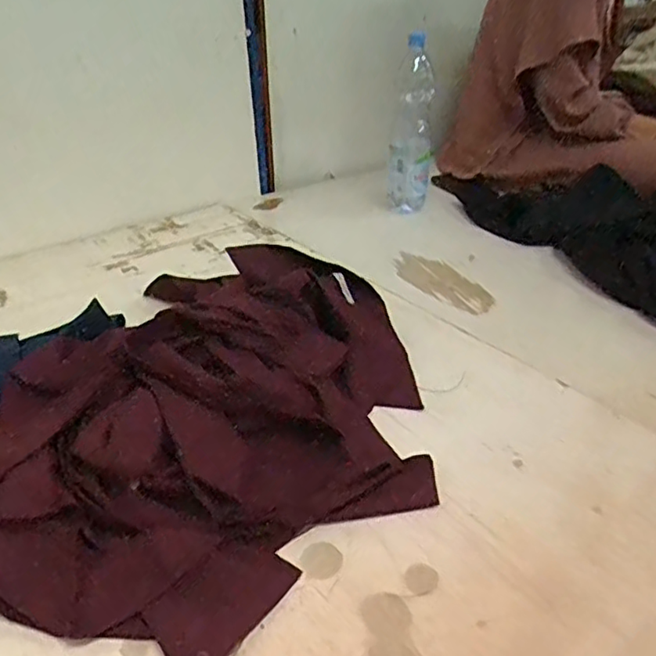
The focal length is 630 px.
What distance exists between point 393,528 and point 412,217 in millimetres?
864

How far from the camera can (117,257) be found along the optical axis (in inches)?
43.84

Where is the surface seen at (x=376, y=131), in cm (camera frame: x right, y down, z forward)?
(10.4, -41.5, 132.9)

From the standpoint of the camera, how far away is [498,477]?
62.5cm

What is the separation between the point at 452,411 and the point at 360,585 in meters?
0.248

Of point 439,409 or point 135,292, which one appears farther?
point 135,292

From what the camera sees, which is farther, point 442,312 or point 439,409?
point 442,312

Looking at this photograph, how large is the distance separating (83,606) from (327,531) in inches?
8.28

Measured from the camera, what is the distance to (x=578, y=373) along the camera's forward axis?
76.4cm

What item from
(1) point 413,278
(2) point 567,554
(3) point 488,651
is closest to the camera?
(3) point 488,651

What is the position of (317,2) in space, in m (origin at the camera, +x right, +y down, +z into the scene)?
(-0.022, -0.663, 1.279)

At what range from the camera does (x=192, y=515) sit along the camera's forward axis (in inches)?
21.30

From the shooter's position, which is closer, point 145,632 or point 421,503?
point 145,632

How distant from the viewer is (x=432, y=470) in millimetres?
614

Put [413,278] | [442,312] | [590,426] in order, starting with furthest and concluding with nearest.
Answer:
[413,278] > [442,312] > [590,426]

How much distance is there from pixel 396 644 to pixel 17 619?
0.298 m

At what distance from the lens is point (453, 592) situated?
51.6 centimetres

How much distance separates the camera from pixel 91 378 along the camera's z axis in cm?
64.5

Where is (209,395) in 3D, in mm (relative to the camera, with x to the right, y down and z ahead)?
(-120, 69, 636)

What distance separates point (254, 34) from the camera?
4.123 feet

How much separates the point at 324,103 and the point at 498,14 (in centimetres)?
43.9

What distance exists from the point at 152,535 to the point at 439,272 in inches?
26.16

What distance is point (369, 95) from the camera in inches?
51.16
